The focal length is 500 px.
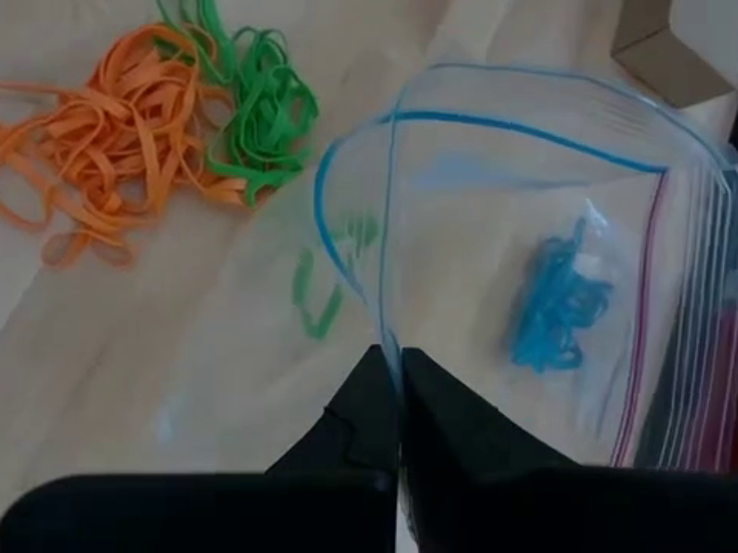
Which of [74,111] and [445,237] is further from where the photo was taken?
[445,237]

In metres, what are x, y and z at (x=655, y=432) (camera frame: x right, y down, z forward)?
(0.263, 0.143, 0.467)

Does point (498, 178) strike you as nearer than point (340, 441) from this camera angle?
No

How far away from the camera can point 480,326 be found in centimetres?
37.8

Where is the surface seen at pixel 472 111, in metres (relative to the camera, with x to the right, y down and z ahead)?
(0.078, -0.124, 0.378)

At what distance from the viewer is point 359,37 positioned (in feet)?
1.114

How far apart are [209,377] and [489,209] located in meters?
0.239

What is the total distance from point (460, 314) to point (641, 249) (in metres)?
0.217

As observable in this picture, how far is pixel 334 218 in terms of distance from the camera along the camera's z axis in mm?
324

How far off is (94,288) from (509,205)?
0.980 ft

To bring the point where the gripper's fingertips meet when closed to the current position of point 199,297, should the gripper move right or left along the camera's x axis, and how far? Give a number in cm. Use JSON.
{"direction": "left", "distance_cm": 10.2}

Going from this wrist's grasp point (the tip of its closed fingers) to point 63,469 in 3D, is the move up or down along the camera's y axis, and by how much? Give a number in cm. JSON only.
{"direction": "down", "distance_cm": 7.9}

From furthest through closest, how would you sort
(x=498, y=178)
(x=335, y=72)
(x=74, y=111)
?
(x=498, y=178) > (x=335, y=72) > (x=74, y=111)

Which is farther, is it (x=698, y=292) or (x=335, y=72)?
(x=698, y=292)

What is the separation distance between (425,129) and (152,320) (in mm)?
226

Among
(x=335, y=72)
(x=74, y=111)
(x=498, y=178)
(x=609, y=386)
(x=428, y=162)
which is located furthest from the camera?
(x=609, y=386)

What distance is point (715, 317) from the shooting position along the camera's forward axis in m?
0.499

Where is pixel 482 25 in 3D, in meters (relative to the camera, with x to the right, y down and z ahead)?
(0.088, -0.197, 0.394)

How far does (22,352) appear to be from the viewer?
0.773 feet

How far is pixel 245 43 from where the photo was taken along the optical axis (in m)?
0.300

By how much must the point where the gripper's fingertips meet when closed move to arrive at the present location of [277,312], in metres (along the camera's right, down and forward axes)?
(-0.061, 0.003, 0.192)

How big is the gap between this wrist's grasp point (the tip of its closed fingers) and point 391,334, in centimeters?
23.1

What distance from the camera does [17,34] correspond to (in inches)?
9.54

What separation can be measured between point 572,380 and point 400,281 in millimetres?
186

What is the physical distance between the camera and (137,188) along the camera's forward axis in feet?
0.860

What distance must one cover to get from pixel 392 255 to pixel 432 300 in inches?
1.76

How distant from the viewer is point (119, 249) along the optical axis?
259 millimetres
